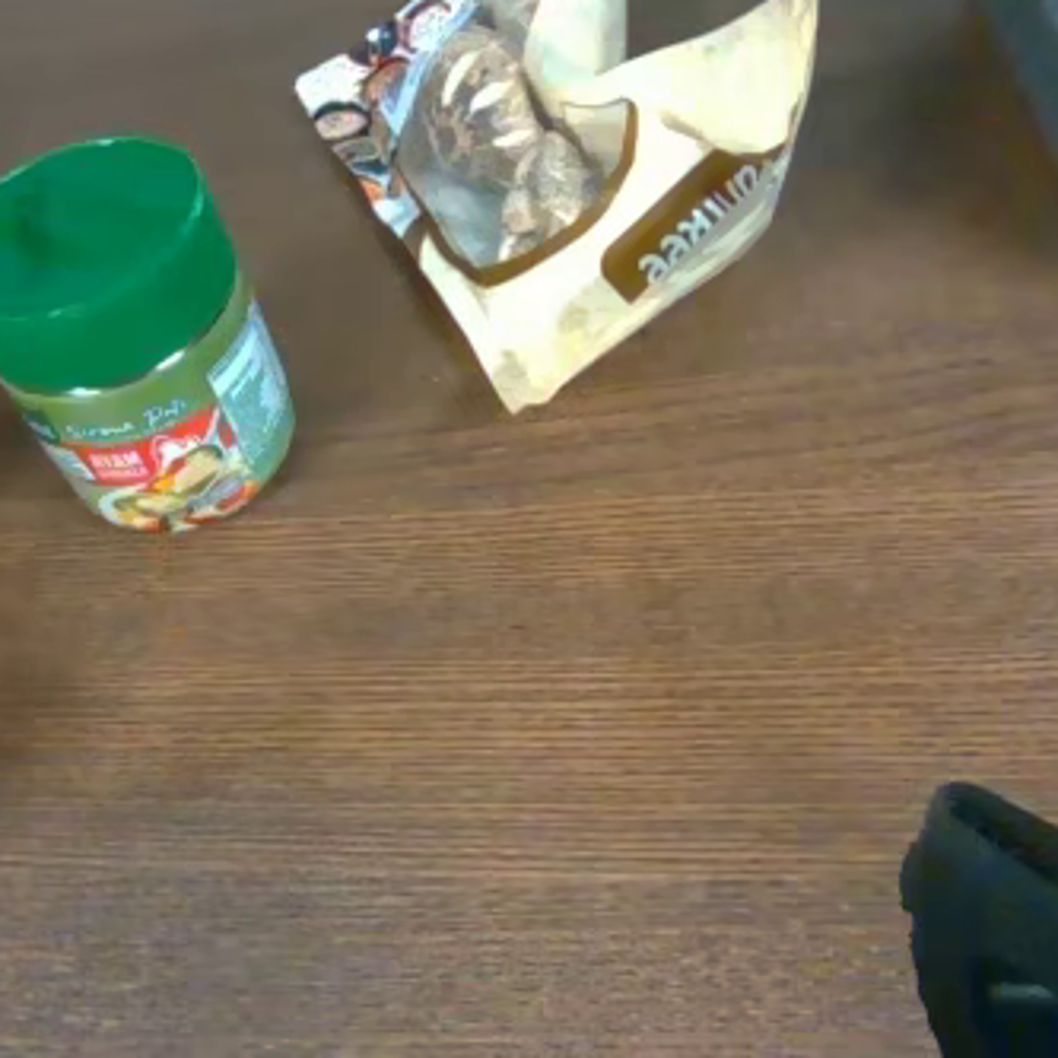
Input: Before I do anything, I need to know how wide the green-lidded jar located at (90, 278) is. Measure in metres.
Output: 0.060m
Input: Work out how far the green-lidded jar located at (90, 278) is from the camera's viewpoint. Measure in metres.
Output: 0.228m
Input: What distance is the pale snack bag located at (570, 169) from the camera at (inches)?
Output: 11.6in
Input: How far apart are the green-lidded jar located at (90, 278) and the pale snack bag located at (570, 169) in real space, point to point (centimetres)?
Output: 14.2cm
